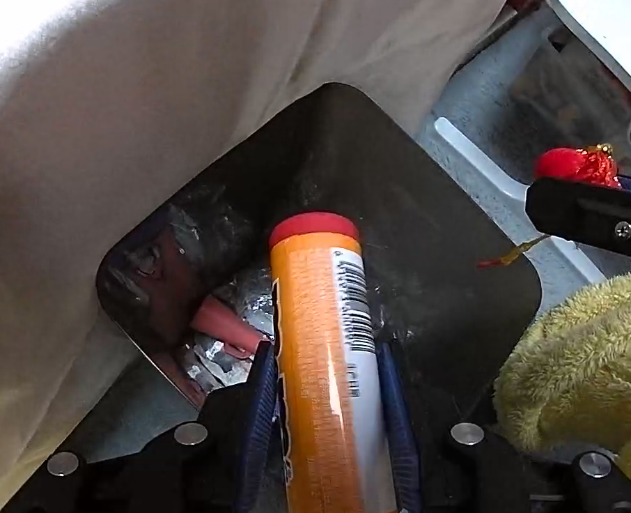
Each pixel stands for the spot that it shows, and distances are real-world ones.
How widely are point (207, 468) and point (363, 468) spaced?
3.8cm

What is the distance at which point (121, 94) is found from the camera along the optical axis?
0.087 metres

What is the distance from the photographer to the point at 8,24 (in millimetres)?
52

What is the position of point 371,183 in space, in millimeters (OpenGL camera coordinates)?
(39, 50, -293)

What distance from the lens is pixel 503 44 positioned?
650 mm

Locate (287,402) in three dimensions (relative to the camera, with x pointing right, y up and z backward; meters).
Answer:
(-0.007, -0.036, -0.102)

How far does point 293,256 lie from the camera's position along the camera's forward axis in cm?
11.9

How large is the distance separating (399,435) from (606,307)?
1.016 feet

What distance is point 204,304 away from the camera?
37.8 centimetres

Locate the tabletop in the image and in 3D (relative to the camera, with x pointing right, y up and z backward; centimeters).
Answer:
[122, 6], at (-3.8, 4.7, -6.6)

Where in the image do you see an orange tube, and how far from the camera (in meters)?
(331, 376), 0.101 meters

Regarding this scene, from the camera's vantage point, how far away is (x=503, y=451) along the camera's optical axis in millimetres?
69

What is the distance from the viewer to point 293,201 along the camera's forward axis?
1.172 feet

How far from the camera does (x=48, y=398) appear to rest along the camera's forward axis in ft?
0.579

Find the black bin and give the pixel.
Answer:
(471, 243)

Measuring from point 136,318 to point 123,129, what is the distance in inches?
4.42

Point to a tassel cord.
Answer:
(505, 257)

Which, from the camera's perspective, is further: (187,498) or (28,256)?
(28,256)

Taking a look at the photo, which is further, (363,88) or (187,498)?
(363,88)

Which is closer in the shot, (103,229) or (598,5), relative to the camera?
(103,229)

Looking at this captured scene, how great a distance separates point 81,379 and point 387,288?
260 mm
